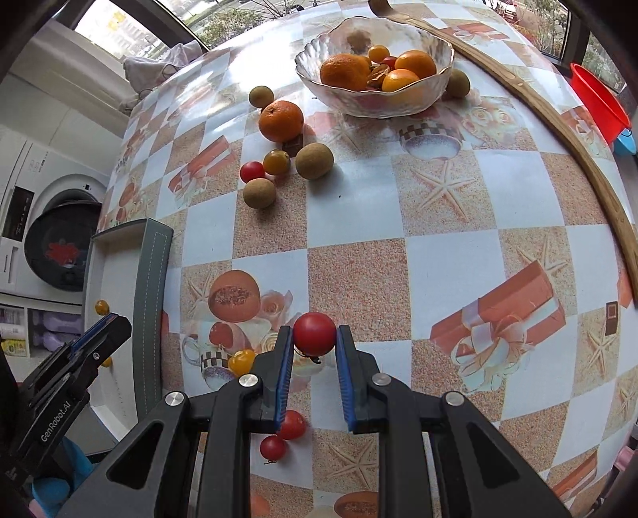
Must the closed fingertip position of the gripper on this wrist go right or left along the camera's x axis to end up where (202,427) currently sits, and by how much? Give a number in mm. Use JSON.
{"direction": "left", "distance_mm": 36}

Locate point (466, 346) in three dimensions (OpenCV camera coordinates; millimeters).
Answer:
(93, 45, 122)

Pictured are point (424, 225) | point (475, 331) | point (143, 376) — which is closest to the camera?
point (475, 331)

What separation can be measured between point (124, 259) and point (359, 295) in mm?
306

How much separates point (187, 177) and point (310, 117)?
15.1cm

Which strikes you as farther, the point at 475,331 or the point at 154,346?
the point at 154,346

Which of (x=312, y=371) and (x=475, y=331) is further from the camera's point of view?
(x=312, y=371)

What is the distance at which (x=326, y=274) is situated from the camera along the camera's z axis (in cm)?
16.2

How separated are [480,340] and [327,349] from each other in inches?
3.74

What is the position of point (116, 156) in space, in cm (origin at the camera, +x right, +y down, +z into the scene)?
(-44.8, -26.3, 37.6)

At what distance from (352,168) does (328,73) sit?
0.075 metres

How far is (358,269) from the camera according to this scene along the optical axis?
15.5 cm

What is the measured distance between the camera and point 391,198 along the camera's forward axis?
0.154 metres

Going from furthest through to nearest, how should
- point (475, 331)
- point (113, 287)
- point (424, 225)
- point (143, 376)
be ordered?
1. point (113, 287)
2. point (143, 376)
3. point (424, 225)
4. point (475, 331)

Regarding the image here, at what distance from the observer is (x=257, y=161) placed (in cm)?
18.2

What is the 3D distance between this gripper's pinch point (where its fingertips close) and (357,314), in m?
0.035

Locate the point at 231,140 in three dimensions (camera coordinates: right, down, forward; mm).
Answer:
(-86, -139, 220)

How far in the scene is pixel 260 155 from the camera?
0.658 ft

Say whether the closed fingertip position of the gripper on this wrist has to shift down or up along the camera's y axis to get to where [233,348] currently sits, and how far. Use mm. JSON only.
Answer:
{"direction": "down", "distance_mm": 23}

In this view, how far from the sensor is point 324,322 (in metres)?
0.117

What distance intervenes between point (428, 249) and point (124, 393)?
14.94 inches

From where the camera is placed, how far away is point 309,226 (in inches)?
6.75

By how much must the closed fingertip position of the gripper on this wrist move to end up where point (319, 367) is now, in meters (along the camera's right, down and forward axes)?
(0.003, 0.026, 0.024)

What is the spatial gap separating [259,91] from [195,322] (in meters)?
0.231

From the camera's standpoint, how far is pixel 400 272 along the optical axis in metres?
0.145

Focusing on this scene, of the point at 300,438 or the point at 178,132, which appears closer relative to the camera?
the point at 300,438

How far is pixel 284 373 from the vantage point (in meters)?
0.082
